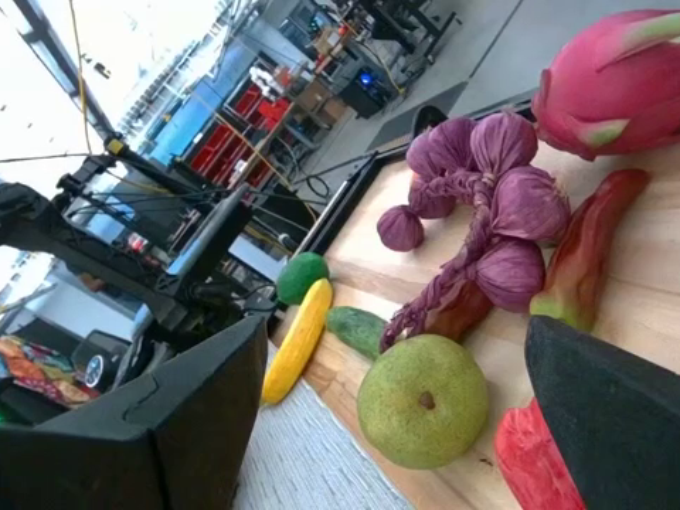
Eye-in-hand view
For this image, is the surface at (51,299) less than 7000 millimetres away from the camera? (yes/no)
yes
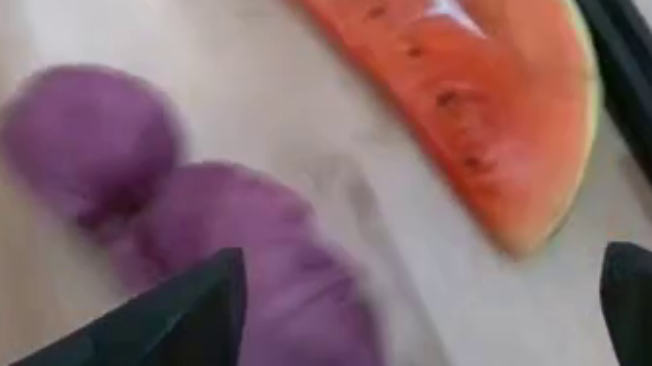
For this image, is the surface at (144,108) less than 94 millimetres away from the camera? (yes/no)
no
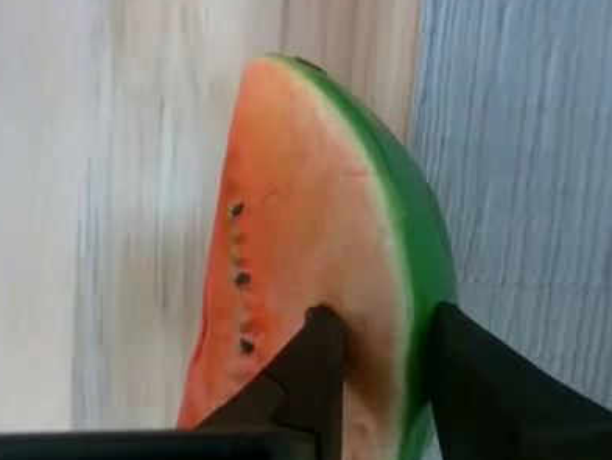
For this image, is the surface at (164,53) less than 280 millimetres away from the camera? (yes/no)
yes
